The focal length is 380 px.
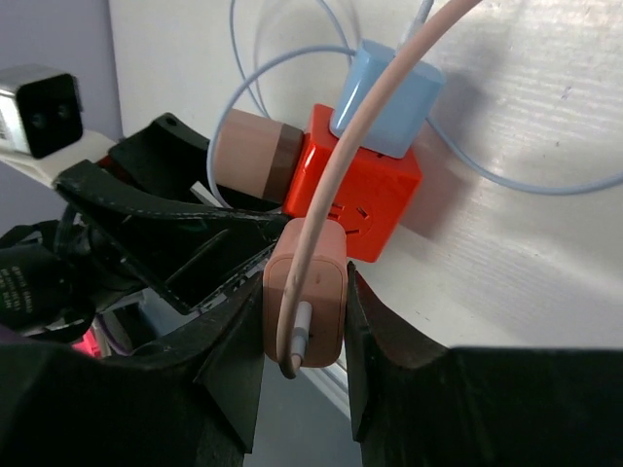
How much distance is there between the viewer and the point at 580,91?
6.28 inches

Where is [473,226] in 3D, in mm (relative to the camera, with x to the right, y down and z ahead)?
(85, -3, 209)

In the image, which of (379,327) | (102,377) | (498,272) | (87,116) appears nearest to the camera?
(102,377)

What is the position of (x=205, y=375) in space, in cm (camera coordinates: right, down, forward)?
(-2.1, 2.6, 7.0)

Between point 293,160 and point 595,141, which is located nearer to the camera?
point 595,141

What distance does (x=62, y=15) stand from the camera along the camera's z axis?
1.760ft

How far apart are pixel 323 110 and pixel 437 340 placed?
6.24 inches

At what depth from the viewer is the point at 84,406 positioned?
1.59 inches

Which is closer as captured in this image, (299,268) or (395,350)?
(395,350)

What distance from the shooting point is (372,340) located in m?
0.081

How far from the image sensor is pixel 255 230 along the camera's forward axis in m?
0.199

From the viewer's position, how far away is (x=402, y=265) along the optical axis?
0.253 m

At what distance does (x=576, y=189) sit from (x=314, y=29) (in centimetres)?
19.5

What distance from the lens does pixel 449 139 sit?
0.683 feet

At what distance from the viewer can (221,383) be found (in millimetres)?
81

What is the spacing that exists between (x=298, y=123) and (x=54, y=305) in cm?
21.0

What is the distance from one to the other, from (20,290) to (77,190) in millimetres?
86

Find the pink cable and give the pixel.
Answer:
(370, 107)
